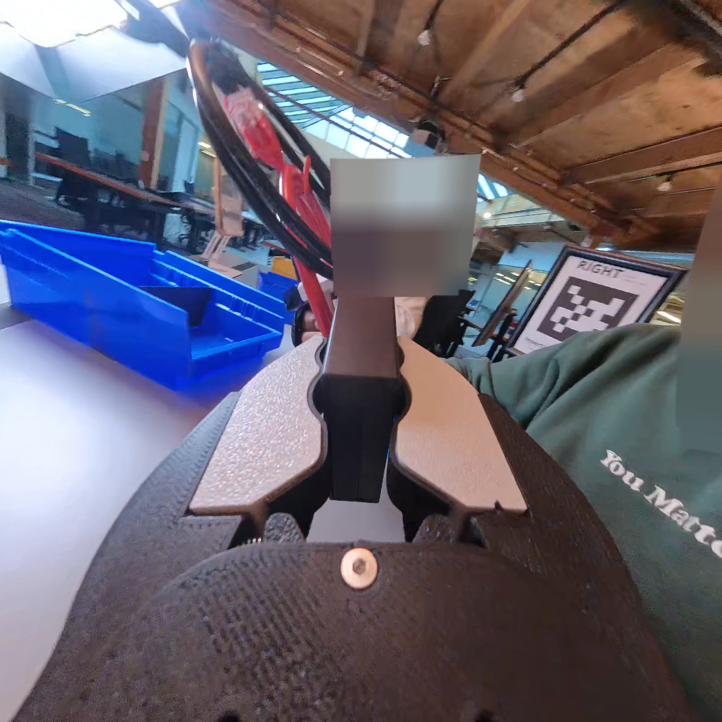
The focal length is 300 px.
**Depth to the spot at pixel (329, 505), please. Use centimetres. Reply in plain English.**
The distance from the camera to the spot at pixel (329, 505) is 28.7 centimetres.

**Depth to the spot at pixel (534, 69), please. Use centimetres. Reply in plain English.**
The distance from the camera to the spot at pixel (534, 69) is 321.7 centimetres.

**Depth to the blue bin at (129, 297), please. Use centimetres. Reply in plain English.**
The distance from the camera to the blue bin at (129, 297) is 32.4 centimetres.

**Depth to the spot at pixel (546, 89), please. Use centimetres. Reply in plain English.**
The distance from the camera to the spot at pixel (546, 89) is 348.2 centimetres.

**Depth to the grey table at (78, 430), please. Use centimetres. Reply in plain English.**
The distance from the camera to the grey table at (78, 430) is 25.9 centimetres.

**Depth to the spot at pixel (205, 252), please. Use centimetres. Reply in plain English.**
The distance from the camera to the spot at pixel (205, 252) is 110.0 centimetres.

